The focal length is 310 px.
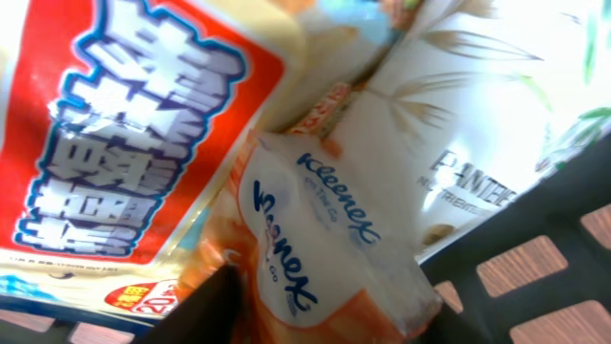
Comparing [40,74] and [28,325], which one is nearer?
[40,74]

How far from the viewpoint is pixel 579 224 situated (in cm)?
10.2

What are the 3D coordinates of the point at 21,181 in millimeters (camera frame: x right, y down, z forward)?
(-69, 2, 74)

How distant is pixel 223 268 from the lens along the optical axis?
0.086 metres

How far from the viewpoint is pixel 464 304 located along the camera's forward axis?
117 mm

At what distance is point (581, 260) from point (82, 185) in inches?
5.81

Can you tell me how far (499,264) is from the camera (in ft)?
0.373

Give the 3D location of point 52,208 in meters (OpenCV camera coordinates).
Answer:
(-0.067, 0.009, 0.081)

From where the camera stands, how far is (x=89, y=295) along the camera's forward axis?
0.382 ft

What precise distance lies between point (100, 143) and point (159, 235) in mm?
36

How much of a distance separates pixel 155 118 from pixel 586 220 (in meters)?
0.132

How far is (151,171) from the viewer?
0.078 meters

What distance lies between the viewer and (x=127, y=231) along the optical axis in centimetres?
9.1

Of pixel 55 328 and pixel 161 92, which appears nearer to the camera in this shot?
pixel 161 92

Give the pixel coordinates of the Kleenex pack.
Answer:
[325,249]

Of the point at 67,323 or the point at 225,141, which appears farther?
the point at 67,323

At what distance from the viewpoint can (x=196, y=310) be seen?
67mm
